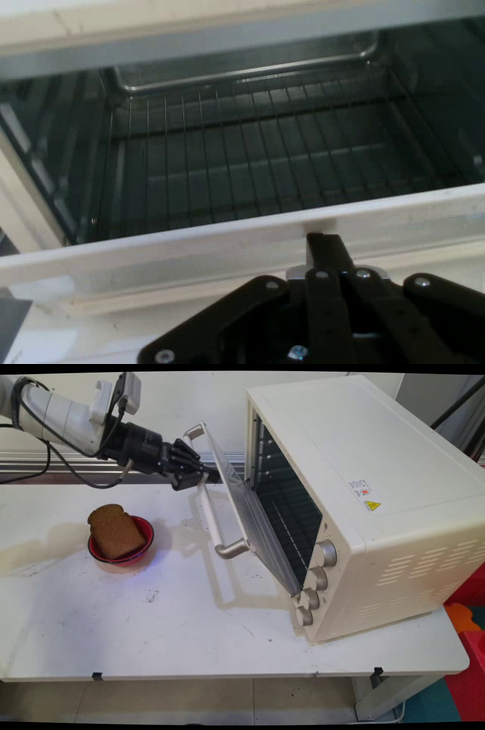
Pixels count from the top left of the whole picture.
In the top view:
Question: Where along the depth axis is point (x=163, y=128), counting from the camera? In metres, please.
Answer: 0.528 m.

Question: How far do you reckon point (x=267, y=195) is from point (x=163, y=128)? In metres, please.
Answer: 0.160 m.

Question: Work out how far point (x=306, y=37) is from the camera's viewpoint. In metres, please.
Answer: 0.247 m.

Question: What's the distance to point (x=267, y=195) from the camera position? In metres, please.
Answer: 0.448 m.

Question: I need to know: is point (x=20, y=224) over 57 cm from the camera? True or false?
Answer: False.

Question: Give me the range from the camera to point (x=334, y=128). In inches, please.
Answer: 19.9 in.

